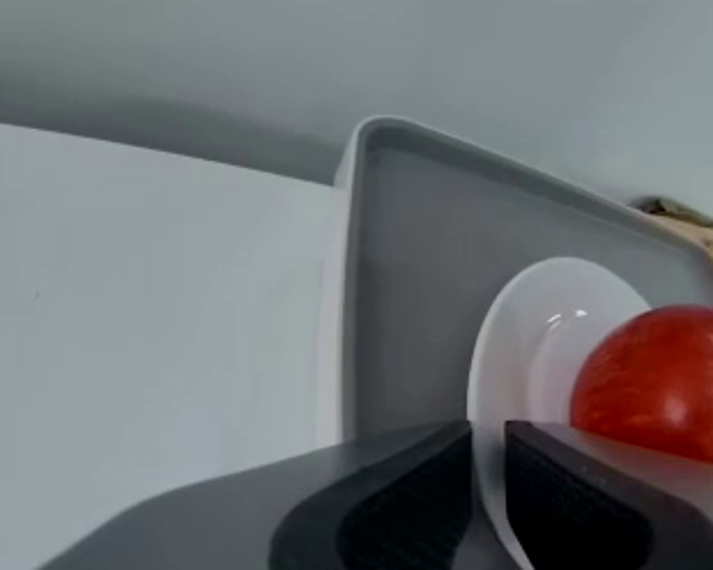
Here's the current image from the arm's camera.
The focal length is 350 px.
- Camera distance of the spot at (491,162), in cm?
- 17.8 cm.
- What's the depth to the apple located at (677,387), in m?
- 0.078 m.
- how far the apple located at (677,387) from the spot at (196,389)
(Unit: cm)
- 16.0 cm.
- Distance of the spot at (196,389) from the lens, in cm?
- 12.0 cm.
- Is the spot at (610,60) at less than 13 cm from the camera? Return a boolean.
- False
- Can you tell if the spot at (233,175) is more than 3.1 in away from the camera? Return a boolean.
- True
